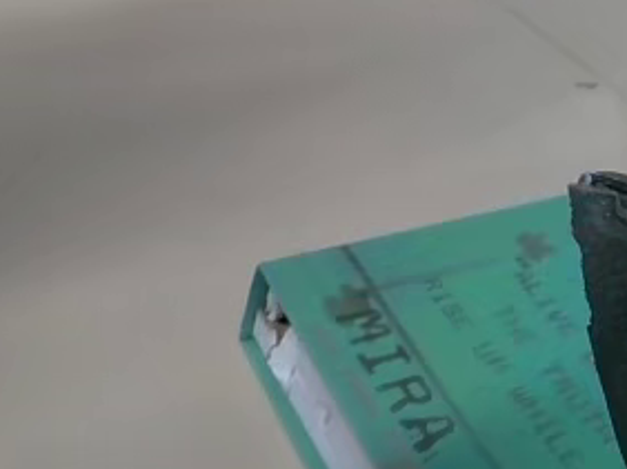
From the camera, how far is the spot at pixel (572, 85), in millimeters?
412 millimeters.
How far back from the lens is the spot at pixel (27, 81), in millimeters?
333 millimeters.
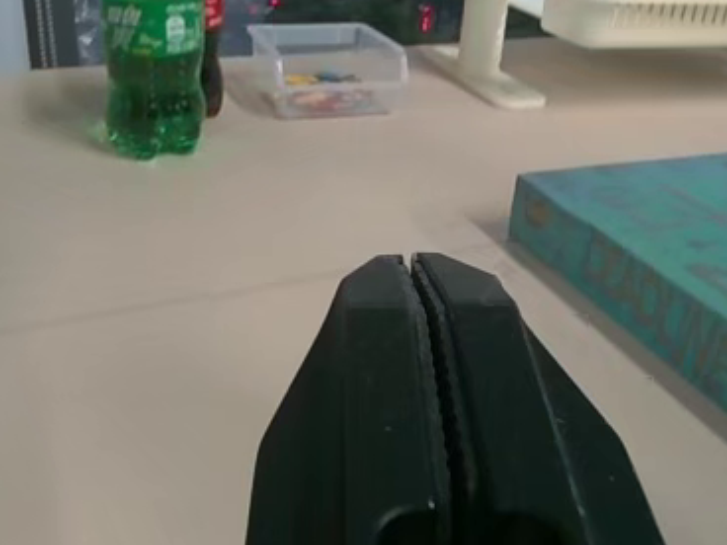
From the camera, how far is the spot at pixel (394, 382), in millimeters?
69 millimeters.
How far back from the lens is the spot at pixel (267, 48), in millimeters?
564 millimeters.
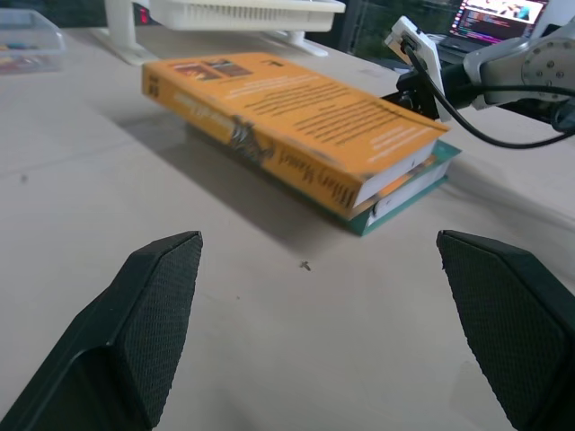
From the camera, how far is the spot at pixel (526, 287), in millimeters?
66 millimeters.
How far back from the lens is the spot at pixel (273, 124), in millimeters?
265 millimeters.
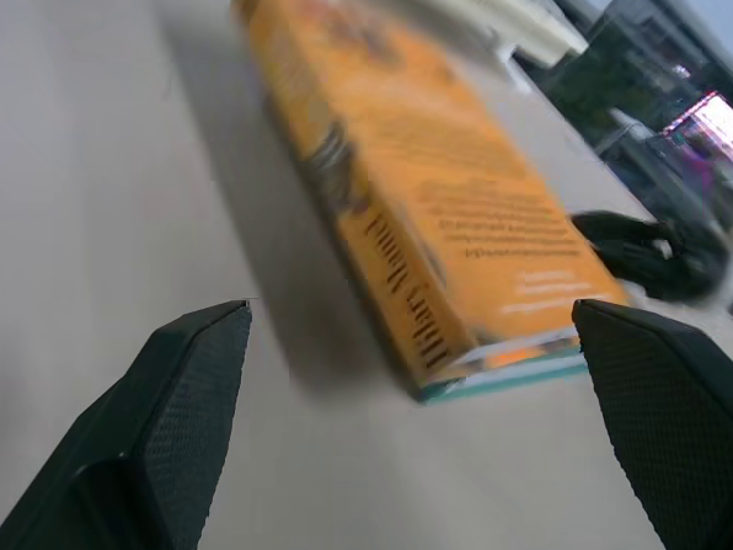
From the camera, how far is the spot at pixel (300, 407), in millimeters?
184 millimeters.
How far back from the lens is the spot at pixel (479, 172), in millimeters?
256 millimeters.
